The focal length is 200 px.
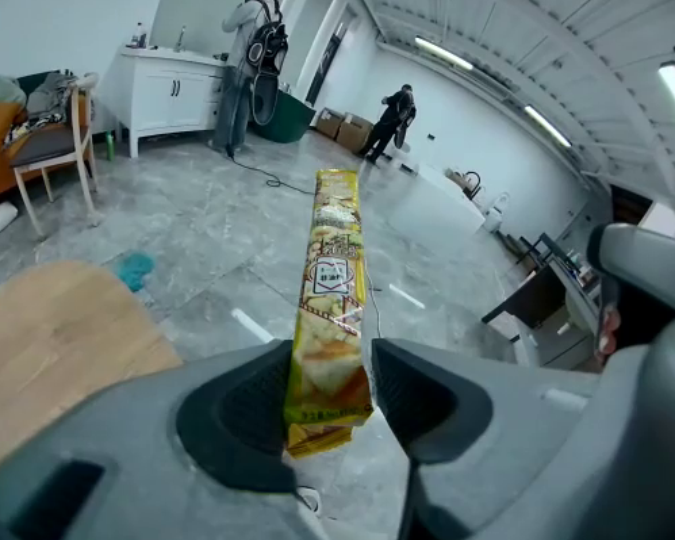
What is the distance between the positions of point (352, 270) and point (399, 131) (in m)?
3.86

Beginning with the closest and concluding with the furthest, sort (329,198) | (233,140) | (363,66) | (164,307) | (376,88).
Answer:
(329,198) < (164,307) < (233,140) < (363,66) < (376,88)

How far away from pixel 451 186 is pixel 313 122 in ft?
10.44

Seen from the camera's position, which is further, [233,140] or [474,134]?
[474,134]

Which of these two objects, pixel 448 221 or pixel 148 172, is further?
pixel 448 221

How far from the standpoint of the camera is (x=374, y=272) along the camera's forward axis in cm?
134.0

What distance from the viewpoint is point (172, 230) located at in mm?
853

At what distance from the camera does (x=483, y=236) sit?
11.794 ft

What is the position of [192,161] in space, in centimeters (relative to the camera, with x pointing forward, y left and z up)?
(127.8, 117.2, 83.5)

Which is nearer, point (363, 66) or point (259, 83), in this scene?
point (259, 83)

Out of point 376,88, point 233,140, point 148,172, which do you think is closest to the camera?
point 148,172

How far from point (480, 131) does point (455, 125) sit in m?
0.63

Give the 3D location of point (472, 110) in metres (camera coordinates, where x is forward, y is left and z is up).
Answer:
(3.272, -3.143, 3.491)

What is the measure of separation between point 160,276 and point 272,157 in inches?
67.65

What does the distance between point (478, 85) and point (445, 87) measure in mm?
757

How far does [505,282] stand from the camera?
2395 millimetres

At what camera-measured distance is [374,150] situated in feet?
11.52

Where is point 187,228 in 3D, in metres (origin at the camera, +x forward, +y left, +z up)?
(0.910, 0.791, 0.199)

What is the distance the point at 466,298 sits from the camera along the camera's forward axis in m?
1.63

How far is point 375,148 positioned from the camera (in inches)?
137.23

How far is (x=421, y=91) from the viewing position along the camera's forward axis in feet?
11.29

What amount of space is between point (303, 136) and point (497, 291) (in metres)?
3.65

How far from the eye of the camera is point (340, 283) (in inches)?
4.32
